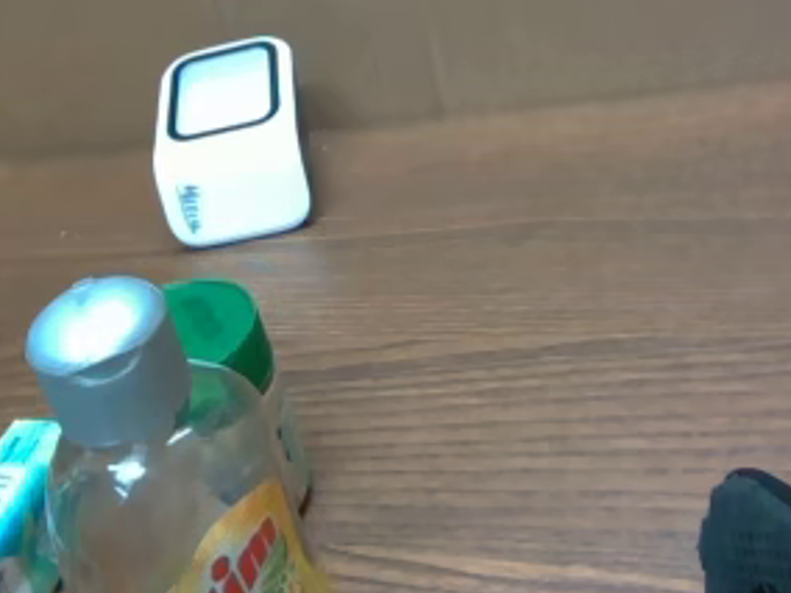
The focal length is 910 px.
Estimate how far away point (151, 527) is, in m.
0.191
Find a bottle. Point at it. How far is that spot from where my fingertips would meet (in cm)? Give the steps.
Where the fingertips would meet: at (272, 510), depth ≈ 9.5 cm
Bottle: at (199, 588), depth ≈ 19.6 cm
Forward = object depth - fingertip depth = 19.6 - 9.5 = 10.1 cm
Right of the fingertips ≈ -1.6 cm
Down from the fingertips ≈ 5.5 cm
Straight-line distance = √(forward² + right² + down²) = √(10.1² + (-1.6)² + 5.5²) = 11.6 cm
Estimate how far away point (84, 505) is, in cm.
19.2
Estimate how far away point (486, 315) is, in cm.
42.1
